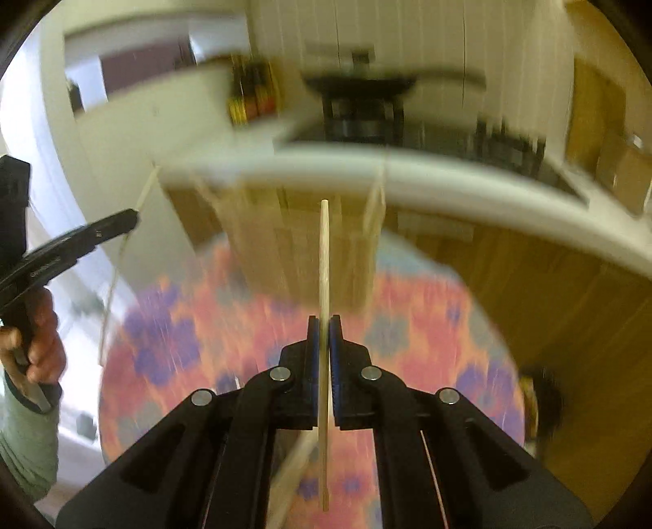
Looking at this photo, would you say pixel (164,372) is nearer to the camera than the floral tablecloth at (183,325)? yep
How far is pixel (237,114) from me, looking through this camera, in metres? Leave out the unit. 0.706
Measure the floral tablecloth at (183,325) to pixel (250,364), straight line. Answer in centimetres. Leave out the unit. 13.0
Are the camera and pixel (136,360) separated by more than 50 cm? nope
